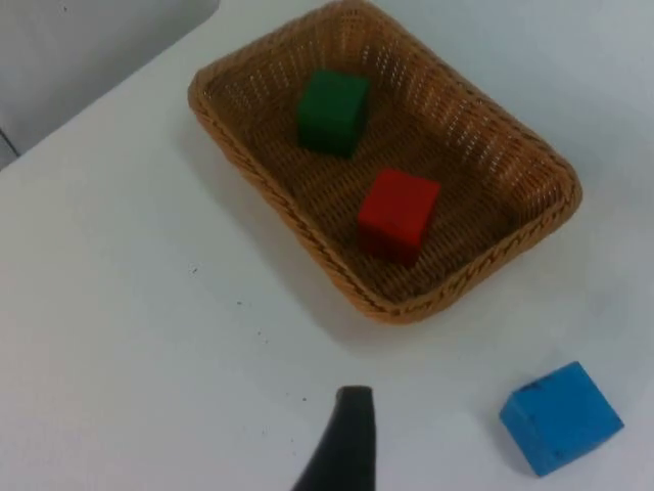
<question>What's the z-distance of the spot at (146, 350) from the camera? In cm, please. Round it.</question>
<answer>About 49 centimetres</answer>
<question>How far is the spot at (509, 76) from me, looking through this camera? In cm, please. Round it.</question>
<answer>About 61 centimetres</answer>
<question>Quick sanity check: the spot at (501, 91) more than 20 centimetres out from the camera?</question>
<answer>Yep</answer>
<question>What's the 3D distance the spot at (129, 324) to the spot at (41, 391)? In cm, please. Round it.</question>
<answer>About 8 centimetres</answer>
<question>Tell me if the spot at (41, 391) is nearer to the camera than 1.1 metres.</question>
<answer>Yep</answer>
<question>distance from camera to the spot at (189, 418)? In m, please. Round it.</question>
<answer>About 0.46 metres</answer>
